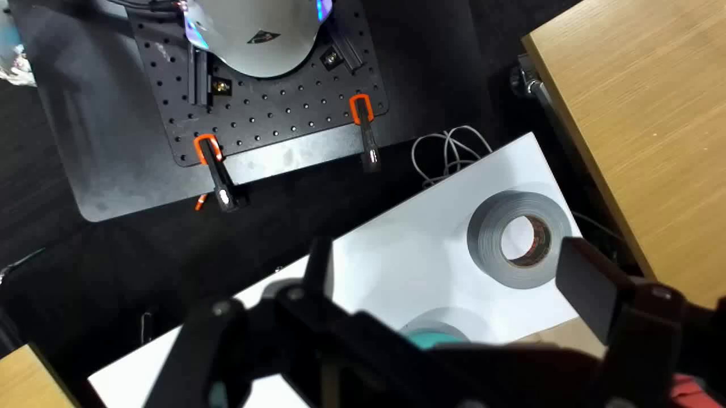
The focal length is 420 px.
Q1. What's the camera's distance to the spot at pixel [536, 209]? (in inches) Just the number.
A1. 24

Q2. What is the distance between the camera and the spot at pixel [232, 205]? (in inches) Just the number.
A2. 22

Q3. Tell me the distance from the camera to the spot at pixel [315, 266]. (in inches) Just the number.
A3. 5

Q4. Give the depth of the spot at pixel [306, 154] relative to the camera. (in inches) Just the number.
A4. 23

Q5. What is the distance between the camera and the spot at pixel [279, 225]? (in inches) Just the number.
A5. 53

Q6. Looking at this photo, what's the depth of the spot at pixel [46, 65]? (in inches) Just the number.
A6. 21

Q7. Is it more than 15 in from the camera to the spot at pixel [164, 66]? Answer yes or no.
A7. yes

